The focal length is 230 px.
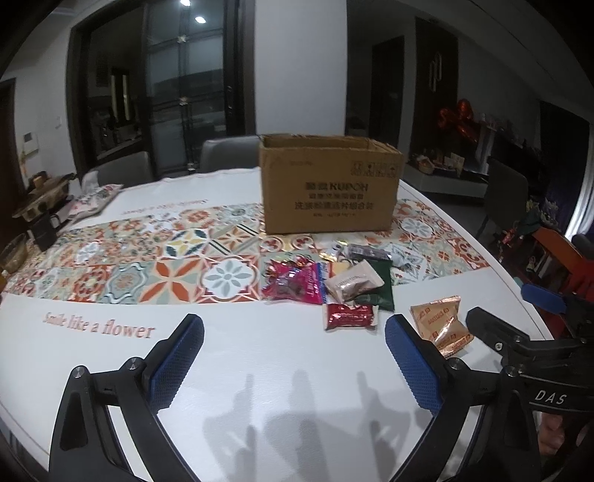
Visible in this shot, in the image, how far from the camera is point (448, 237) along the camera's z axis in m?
0.40

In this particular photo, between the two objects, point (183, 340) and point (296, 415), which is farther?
point (296, 415)

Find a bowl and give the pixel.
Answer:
[12,254]

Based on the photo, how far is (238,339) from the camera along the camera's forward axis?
0.23 m

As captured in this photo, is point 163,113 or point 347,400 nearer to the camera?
point 347,400

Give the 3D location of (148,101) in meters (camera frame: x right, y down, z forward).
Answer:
(-1.035, -1.073, 1.102)

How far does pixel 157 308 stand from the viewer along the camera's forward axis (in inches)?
10.20

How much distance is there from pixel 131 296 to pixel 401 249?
1.451 feet

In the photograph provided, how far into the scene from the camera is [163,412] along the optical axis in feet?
0.51

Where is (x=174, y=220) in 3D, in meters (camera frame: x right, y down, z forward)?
(-0.264, -0.070, 0.453)

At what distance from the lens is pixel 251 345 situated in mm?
227

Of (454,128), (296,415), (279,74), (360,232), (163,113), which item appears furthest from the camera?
(454,128)

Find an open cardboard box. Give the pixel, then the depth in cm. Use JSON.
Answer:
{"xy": [328, 185], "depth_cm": 34.3}

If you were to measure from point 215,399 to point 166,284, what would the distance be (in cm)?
19.0

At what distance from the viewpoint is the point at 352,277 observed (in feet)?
0.88

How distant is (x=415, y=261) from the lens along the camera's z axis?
339 millimetres

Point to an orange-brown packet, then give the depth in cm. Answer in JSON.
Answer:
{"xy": [441, 324], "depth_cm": 19.9}

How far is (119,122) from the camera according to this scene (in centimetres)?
221.7

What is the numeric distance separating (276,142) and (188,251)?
272 millimetres

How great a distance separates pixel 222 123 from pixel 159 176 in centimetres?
64.5
